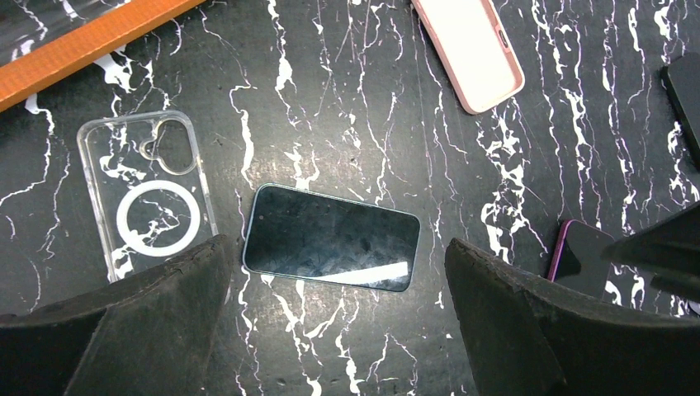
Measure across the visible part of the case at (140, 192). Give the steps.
Actual size ≈ 7.8 cm
Endpoints: (92, 203), (204, 178)
Size in the image = sqrt((204 - 92)^2 + (203 - 178)^2) = 115 px
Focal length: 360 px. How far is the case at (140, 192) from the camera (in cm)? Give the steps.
Distance = focal length * actual size / size in the image = 360 * 7.8 / 115 = 24.4 cm
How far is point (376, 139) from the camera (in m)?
0.318
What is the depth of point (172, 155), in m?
0.267
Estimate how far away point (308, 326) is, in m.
0.293
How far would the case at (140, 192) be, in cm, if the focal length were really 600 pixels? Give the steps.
Distance = focal length * actual size / size in the image = 600 * 7.8 / 115 = 40.7 cm
